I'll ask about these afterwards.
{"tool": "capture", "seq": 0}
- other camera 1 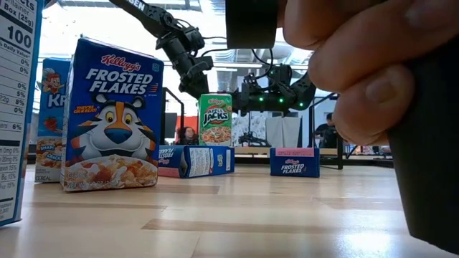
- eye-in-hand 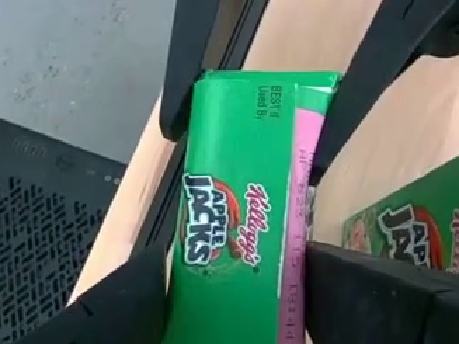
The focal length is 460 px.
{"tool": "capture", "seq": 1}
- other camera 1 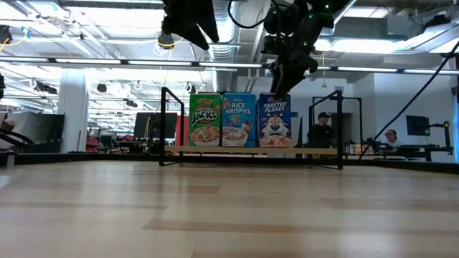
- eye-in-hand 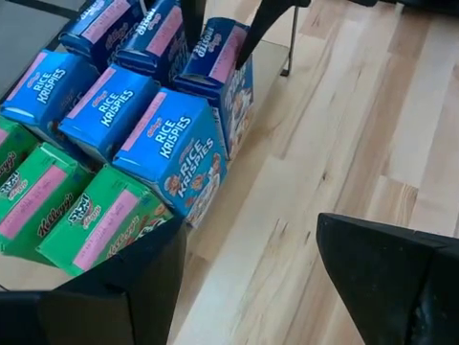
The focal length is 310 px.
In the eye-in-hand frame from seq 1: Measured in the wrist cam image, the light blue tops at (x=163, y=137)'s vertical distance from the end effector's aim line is 0.6 centimetres up.
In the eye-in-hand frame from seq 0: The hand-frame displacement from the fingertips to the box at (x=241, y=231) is 0.1 centimetres to the right, 1.3 centimetres up and 1.0 centimetres back.
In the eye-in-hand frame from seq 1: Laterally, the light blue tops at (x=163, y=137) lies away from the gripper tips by 5.1 centimetres to the left.
